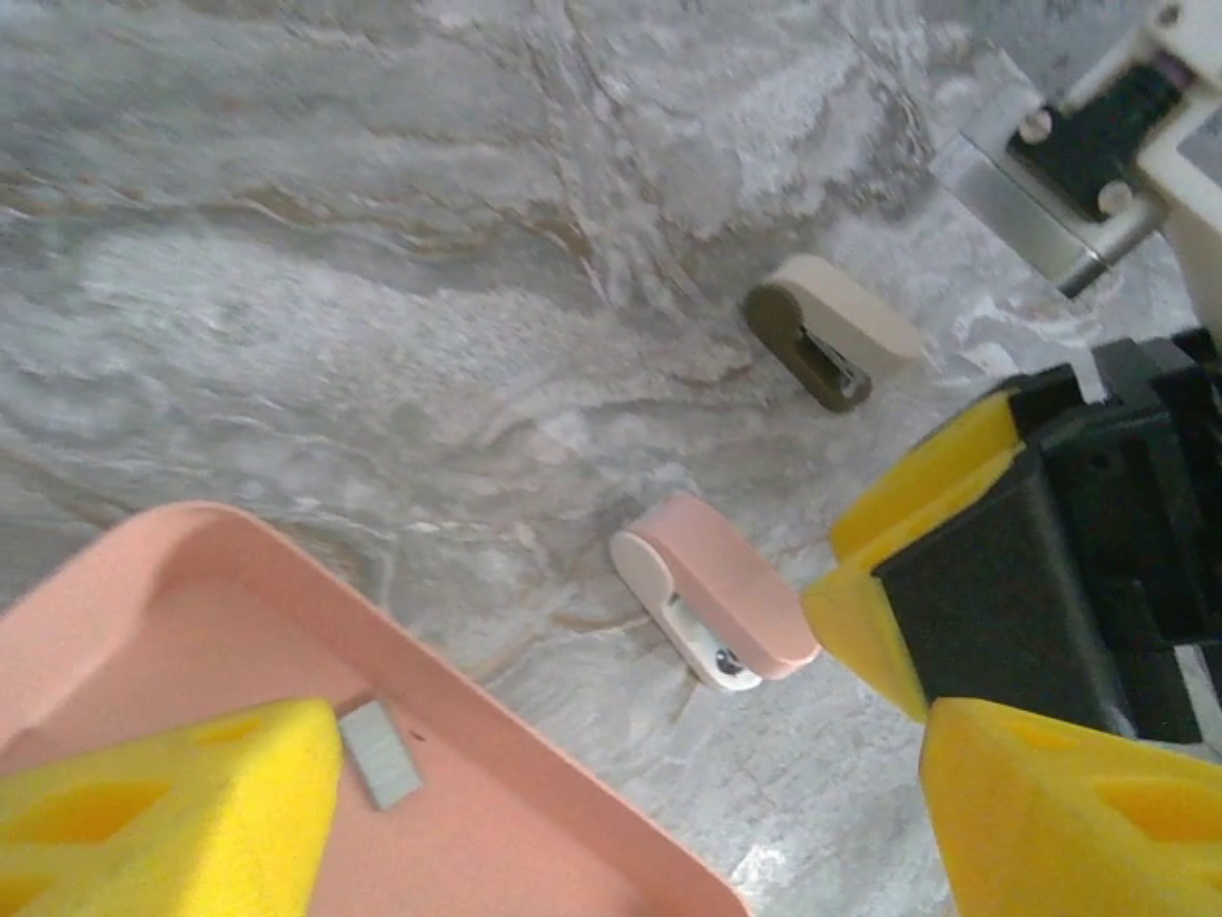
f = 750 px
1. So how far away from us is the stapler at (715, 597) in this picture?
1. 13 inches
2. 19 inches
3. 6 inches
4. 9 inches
4
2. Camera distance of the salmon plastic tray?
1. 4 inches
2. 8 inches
2
